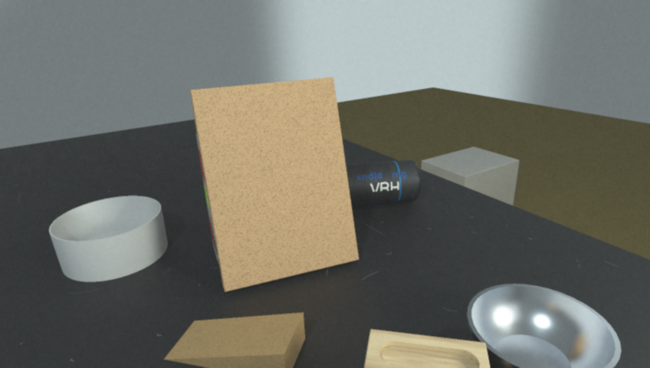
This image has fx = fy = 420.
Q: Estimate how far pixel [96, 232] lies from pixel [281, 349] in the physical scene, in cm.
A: 31
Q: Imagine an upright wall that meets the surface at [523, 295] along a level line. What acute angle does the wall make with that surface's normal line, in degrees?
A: 74
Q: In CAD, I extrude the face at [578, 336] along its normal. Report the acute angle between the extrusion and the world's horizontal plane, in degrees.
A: 36
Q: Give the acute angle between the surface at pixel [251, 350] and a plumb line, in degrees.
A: 76
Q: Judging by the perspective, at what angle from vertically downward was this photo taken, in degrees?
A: 68
